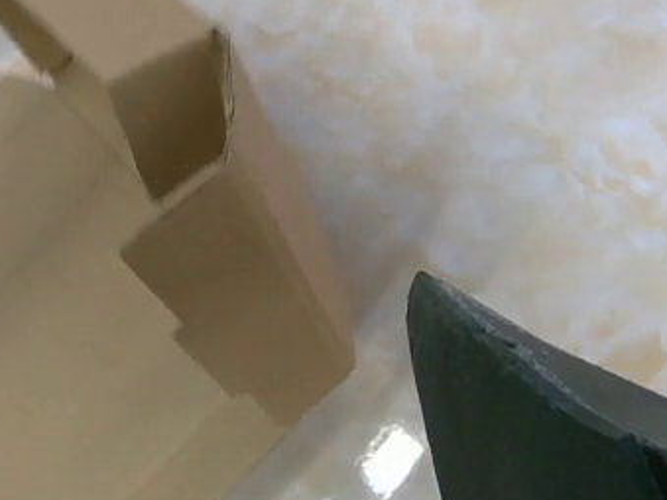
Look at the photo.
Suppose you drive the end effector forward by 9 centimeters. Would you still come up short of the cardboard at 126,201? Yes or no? Yes.
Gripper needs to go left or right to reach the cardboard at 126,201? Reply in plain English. Relative to the end effector, the cardboard at 126,201 falls on the left.
